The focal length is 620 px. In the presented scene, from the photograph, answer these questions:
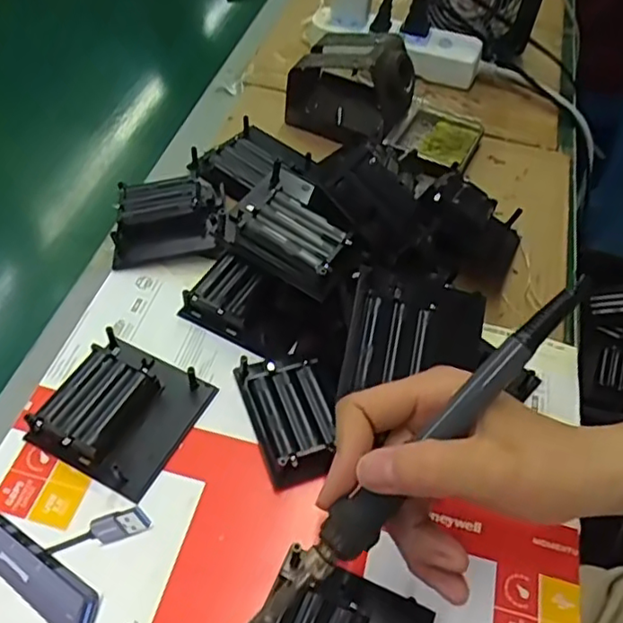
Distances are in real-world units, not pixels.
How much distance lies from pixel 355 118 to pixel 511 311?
22.3 cm

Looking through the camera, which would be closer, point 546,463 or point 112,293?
point 546,463

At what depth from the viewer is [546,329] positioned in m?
0.262

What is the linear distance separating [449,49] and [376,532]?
47.8 cm

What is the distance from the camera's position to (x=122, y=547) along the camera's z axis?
31.7cm

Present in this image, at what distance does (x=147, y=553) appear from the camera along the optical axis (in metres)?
0.315

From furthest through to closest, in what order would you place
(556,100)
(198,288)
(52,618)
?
(556,100) → (198,288) → (52,618)

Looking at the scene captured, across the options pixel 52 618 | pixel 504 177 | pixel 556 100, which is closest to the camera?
pixel 52 618

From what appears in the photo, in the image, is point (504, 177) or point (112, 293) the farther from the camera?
point (504, 177)

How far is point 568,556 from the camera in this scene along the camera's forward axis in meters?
0.328

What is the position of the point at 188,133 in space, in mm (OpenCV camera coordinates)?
(-126, -183, 639)

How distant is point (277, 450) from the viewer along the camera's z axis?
336mm

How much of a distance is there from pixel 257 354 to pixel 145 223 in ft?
0.437

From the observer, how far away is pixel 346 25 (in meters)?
0.588

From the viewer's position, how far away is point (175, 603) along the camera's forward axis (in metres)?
0.303

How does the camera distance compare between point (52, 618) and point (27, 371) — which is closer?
point (52, 618)

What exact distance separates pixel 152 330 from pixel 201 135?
0.960 feet

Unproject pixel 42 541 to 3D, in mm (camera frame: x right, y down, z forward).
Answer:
(-137, 117, 315)

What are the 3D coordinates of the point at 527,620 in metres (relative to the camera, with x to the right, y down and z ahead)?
(0.107, 0.153, 0.307)

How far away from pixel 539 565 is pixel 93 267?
0.337 metres

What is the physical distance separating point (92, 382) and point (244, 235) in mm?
121

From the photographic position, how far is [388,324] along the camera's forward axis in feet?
1.100

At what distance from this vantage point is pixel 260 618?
0.841ft
